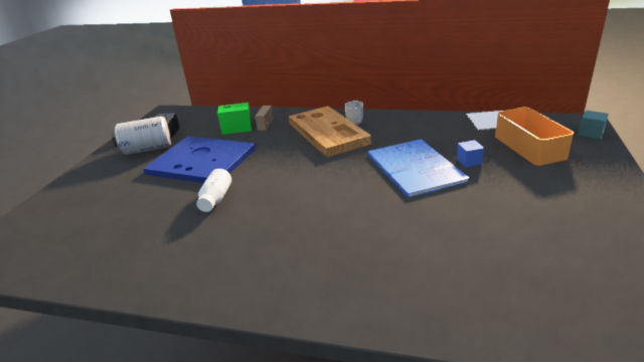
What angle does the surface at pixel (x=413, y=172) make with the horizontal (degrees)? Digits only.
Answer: 0
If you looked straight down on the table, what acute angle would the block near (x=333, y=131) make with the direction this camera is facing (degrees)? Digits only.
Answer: 23
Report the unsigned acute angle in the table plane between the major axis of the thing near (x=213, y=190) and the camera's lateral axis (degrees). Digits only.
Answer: 83
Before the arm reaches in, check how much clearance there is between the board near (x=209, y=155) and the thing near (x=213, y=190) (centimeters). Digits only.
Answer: 0.9
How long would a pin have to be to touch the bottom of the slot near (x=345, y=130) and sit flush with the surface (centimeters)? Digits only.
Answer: 1.5
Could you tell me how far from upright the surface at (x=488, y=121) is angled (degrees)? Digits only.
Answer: 90
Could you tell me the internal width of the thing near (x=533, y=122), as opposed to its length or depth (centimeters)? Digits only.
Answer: 7.2
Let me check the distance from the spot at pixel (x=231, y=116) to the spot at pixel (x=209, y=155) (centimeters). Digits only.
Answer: 15.0
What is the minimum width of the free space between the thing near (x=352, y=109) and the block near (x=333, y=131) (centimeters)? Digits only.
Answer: 0.8
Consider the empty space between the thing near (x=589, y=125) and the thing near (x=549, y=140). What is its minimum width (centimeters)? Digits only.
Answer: 8.2
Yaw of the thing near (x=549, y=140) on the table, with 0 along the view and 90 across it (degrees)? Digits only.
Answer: 12
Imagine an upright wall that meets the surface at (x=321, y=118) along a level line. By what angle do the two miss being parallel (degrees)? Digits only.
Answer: 84
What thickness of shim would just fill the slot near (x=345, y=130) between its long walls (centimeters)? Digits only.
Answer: 3.5
